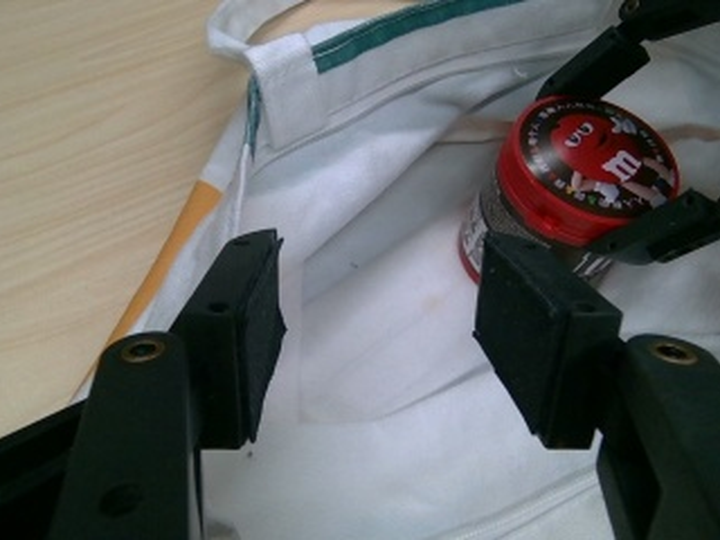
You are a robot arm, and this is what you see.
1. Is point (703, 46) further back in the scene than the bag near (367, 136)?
yes
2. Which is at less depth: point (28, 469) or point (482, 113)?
point (28, 469)
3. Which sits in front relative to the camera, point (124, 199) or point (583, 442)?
point (583, 442)
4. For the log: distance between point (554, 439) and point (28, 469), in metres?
0.081 m
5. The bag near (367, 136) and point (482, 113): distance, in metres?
0.076 m
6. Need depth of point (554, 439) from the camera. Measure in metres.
0.084 m
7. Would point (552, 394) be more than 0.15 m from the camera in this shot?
no
